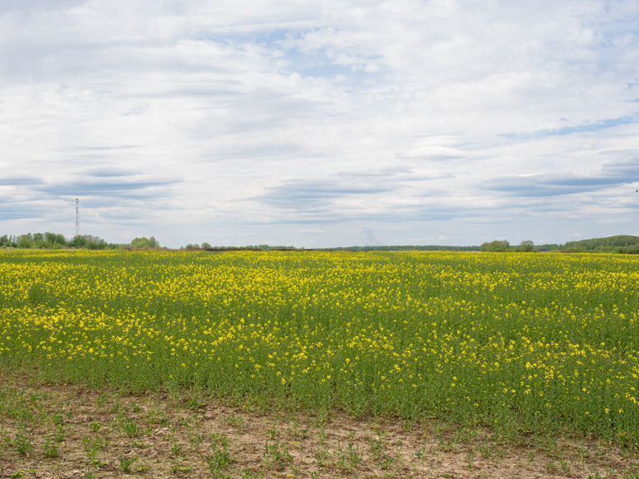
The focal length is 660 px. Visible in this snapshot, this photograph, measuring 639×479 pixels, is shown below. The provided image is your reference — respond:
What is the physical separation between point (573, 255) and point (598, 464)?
4056 cm

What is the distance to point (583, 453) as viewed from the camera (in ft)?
31.9

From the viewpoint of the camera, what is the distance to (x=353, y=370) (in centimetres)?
1275

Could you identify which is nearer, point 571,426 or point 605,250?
point 571,426

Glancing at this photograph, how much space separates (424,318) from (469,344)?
307 centimetres

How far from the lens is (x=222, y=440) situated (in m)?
9.50

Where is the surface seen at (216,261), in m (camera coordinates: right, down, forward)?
(-6.14, 1.32, 39.17)

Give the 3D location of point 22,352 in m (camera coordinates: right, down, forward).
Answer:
(-6.84, 2.59, 15.12)

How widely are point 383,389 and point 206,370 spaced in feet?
11.7

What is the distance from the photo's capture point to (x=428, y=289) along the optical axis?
23101mm

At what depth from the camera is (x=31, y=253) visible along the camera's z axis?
54.8 m

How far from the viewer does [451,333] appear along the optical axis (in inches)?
634

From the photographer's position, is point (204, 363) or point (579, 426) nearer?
point (579, 426)

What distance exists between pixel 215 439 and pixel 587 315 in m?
12.3

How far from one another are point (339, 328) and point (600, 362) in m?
5.85

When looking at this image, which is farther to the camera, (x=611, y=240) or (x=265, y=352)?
(x=611, y=240)

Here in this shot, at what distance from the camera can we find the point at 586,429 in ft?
35.2

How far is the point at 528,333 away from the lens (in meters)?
16.4

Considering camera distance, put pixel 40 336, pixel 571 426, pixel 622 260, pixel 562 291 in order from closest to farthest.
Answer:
pixel 571 426 < pixel 40 336 < pixel 562 291 < pixel 622 260

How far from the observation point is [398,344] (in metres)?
14.6

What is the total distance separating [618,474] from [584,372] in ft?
12.1

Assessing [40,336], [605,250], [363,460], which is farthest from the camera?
[605,250]

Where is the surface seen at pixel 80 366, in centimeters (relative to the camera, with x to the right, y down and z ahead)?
(-500, 266, 1374)
